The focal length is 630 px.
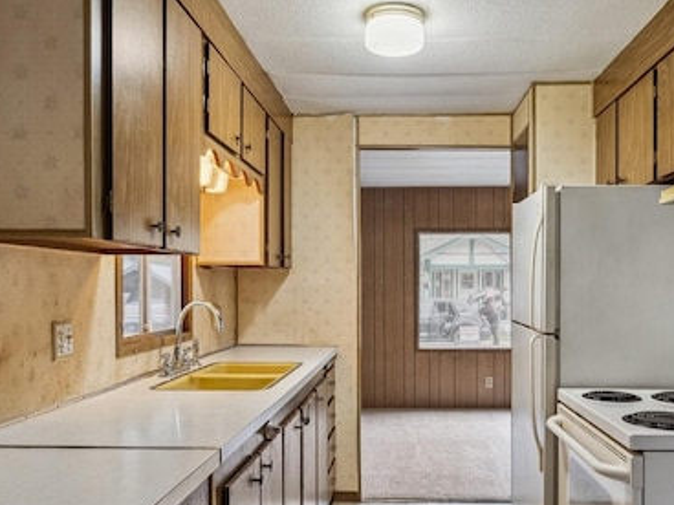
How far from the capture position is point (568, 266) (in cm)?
230

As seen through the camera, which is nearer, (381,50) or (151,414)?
(151,414)

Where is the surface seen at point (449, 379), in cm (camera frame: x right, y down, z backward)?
(120, 136, -650)

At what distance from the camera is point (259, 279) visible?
3.99 meters

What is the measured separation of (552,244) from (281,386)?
45.0 inches

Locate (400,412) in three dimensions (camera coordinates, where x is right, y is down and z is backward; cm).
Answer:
(66, 166, -632)

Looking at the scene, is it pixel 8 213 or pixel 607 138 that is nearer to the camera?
pixel 8 213

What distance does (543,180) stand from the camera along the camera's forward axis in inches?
131

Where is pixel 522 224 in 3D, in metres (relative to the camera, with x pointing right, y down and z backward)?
(0.83, -0.12, -2.75)

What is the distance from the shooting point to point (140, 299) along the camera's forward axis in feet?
8.60

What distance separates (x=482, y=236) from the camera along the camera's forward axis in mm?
6641

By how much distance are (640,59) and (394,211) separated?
4.09 meters

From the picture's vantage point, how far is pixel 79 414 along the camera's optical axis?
1828mm

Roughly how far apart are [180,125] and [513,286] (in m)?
1.72

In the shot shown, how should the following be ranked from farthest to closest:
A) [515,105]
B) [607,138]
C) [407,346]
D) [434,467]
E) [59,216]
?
[407,346] → [434,467] → [515,105] → [607,138] → [59,216]

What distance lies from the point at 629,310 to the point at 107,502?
75.4 inches

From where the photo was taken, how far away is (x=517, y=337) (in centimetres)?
289

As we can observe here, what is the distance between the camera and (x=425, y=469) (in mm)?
4371

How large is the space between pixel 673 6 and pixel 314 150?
7.26 ft

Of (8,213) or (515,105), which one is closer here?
(8,213)

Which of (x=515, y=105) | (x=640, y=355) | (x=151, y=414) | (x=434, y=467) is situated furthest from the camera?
(x=434, y=467)

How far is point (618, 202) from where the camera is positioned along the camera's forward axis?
2.30 meters

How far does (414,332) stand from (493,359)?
2.89ft
